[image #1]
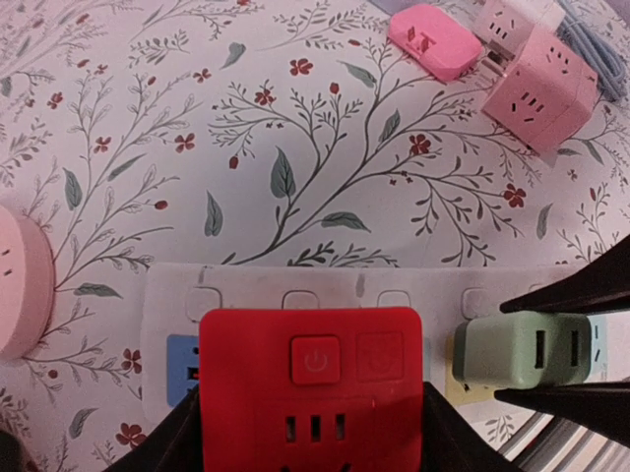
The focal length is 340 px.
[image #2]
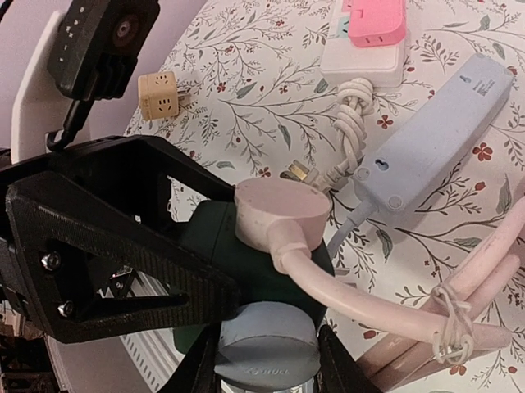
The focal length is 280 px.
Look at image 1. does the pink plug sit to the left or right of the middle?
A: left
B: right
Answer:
A
